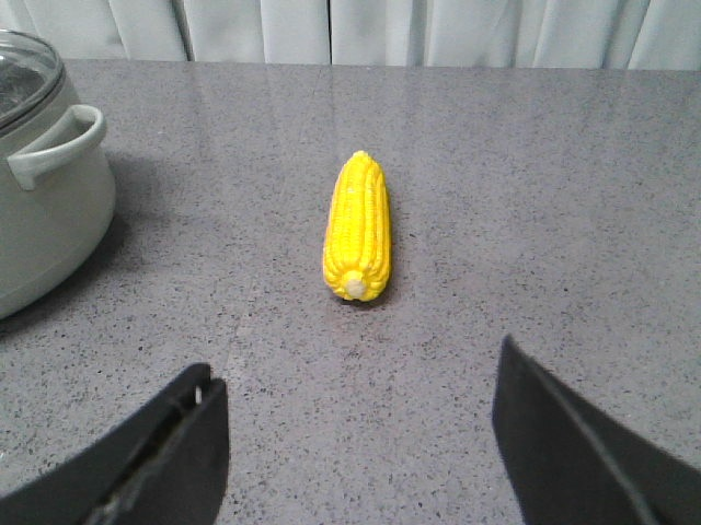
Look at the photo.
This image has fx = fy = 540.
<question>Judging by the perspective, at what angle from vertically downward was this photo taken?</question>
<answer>48 degrees</answer>
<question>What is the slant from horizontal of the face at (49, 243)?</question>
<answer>88 degrees</answer>
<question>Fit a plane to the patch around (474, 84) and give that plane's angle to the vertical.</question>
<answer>90 degrees</answer>
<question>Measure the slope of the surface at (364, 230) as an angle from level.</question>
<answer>13 degrees</answer>
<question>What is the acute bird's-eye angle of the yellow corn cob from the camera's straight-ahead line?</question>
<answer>4 degrees</answer>
